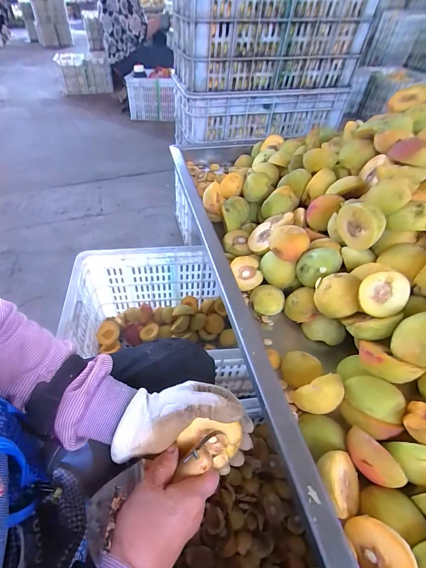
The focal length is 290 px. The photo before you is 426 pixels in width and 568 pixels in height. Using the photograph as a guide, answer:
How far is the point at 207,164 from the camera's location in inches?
35.53

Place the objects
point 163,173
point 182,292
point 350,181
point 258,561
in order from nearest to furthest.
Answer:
1. point 258,561
2. point 350,181
3. point 182,292
4. point 163,173

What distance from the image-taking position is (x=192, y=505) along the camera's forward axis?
0.22m

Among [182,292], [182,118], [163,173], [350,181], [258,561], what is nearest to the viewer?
[258,561]

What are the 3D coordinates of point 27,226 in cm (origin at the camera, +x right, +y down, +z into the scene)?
(-94.2, -27.6, 138.6)

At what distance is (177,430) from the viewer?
261mm

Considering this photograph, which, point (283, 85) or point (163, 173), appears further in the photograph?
point (163, 173)

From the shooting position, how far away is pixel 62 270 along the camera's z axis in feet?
3.81

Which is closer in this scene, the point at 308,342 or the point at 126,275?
the point at 308,342

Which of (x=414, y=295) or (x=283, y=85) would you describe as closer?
(x=414, y=295)

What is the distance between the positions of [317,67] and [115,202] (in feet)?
3.25

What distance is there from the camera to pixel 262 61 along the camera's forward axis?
2.984 ft

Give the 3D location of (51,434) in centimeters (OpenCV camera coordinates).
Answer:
(-16.0, 14.9, 25.0)

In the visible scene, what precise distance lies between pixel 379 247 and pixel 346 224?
0.06 metres

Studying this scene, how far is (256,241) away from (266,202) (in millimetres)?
114

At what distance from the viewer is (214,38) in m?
0.82

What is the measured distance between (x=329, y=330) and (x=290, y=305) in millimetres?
67

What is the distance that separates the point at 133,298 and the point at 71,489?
66.0 centimetres

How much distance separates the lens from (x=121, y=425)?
9.97 inches

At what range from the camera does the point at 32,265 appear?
1.20 meters

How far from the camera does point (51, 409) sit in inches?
10.15

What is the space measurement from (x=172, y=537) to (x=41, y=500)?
0.15 m

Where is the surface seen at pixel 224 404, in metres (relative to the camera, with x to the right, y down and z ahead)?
(0.009, 0.118, 0.266)
